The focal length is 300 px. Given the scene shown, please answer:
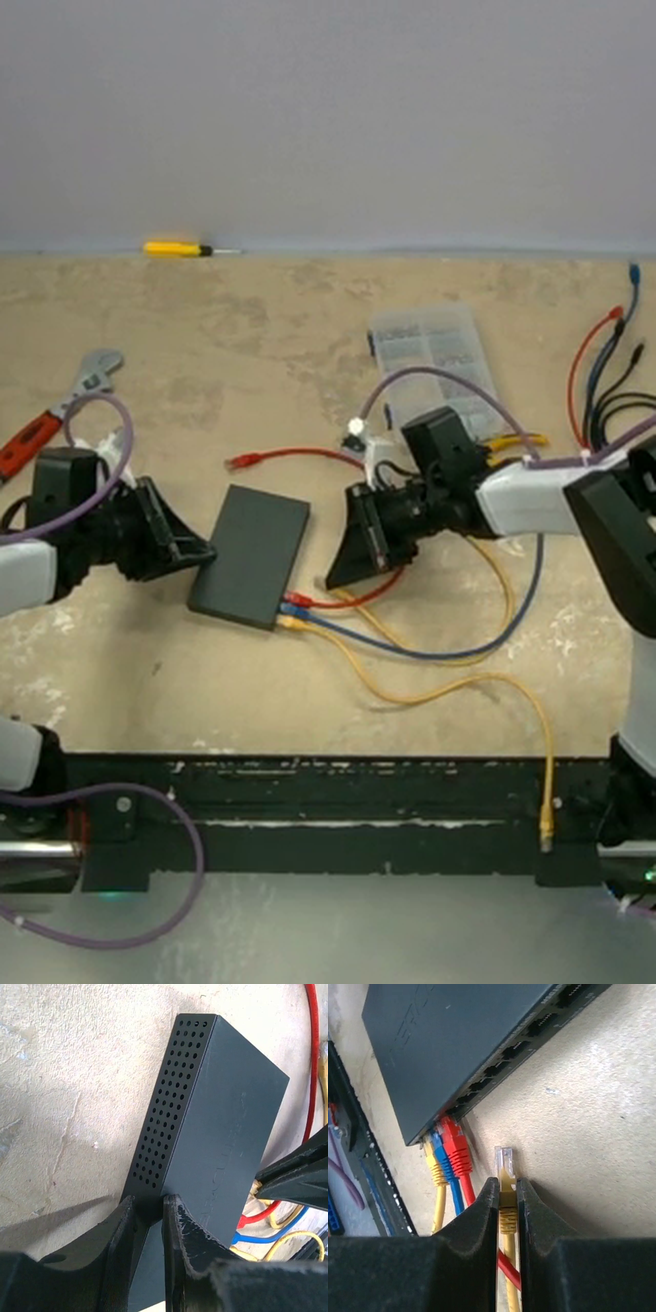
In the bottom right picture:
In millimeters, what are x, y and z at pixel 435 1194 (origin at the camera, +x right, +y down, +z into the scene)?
(-47, 38, 247)

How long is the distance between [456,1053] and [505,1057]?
0.023 meters

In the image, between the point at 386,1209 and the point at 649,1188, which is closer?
the point at 649,1188

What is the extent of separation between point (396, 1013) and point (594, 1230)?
6.11 inches

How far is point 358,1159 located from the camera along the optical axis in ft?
1.345

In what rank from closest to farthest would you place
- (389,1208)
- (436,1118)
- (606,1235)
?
(606,1235)
(436,1118)
(389,1208)

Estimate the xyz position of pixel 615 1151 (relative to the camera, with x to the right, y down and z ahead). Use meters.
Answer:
(0.046, 0.001, 0.106)

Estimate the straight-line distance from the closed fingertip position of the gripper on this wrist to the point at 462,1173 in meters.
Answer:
0.037

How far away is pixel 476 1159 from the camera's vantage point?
18.3 centimetres

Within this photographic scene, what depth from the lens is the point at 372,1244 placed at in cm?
3.4

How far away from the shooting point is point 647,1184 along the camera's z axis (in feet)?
0.324

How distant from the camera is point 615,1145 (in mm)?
105

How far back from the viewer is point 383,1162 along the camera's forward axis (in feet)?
1.128

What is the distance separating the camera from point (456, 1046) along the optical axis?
5.07 inches

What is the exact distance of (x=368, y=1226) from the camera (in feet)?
1.523

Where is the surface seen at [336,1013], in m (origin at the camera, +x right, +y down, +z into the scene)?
(-0.182, -0.158, 0.360)

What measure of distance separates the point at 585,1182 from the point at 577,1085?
40 millimetres

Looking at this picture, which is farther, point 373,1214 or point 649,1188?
point 373,1214

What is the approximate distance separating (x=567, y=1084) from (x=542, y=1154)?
0.118 ft

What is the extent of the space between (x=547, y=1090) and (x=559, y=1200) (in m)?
0.050

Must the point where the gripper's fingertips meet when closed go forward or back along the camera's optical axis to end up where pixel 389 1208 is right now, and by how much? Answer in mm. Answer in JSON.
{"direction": "forward", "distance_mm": 210}

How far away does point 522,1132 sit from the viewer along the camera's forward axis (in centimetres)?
14.5

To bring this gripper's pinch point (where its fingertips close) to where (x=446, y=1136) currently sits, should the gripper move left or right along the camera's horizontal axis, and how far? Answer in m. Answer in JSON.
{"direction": "left", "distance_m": 0.034}

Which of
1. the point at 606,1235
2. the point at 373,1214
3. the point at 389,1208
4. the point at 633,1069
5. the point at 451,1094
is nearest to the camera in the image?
the point at 633,1069

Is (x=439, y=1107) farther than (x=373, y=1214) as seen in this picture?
No

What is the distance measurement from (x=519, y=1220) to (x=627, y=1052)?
0.065m

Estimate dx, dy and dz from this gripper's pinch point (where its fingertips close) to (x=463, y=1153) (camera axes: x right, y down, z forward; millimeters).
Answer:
(-24, -25, 24)
